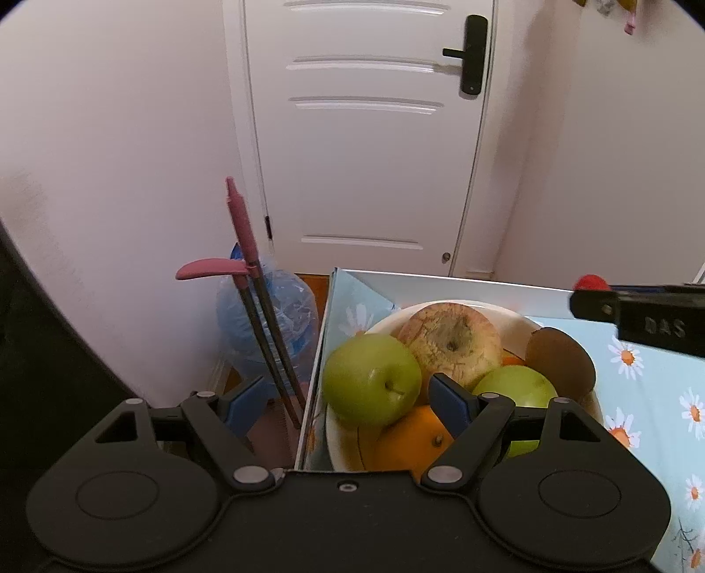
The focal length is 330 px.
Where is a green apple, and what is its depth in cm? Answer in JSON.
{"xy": [370, 379], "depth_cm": 16.1}
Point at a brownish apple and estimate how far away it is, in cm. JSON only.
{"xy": [450, 344], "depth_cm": 19.2}
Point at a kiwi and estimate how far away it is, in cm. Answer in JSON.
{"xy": [560, 362], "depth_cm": 19.2}
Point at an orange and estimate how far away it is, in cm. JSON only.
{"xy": [414, 437], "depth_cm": 16.1}
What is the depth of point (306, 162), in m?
1.06
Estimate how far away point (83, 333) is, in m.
0.45
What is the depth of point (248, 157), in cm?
104.2
